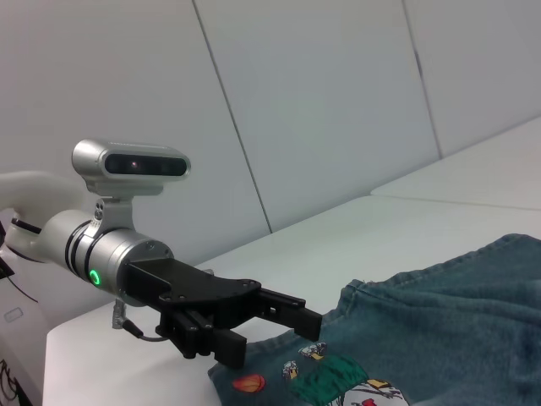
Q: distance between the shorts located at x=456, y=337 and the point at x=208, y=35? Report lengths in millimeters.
~654 millimeters
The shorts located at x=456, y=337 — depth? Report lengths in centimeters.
Looks like 38.3 centimeters.
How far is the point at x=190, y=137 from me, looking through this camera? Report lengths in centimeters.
Its depth is about 86.8 centimeters.
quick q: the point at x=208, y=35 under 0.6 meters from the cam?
No
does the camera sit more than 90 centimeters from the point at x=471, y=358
No
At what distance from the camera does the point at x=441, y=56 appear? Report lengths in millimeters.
Approximately 1012 millimeters.
